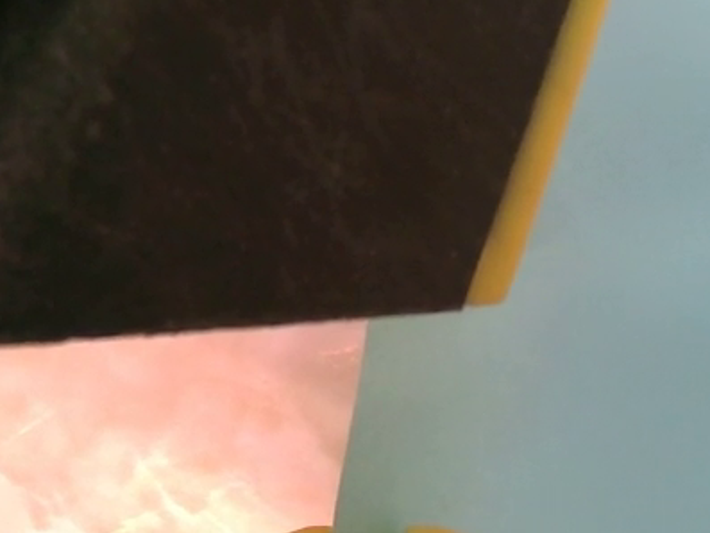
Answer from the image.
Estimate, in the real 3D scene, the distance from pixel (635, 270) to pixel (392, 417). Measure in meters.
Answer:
Approx. 0.066 m.
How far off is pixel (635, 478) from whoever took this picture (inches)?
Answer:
Approx. 6.1 in.
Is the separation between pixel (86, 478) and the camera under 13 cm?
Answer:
No.
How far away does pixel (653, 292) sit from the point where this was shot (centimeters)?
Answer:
Approx. 16.0 cm.
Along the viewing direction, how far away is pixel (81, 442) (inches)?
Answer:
Approx. 6.7 in.
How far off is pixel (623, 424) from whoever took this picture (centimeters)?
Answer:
Approx. 15.6 cm.
